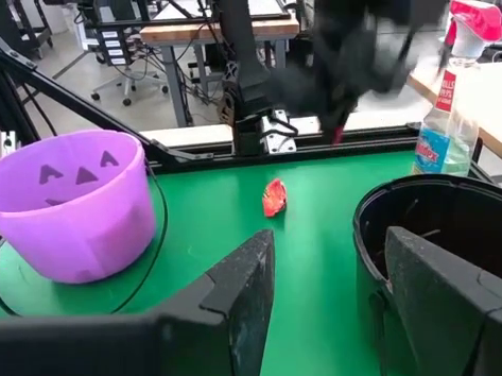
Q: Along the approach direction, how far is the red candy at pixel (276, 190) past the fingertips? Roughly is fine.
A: Roughly 40 cm.
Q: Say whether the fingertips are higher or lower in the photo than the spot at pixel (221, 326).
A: Higher.
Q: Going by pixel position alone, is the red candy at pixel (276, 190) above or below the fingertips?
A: Above.
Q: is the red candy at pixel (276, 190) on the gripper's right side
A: no
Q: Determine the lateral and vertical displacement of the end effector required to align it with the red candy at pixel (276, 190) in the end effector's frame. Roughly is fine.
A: 4 cm left, 13 cm down.
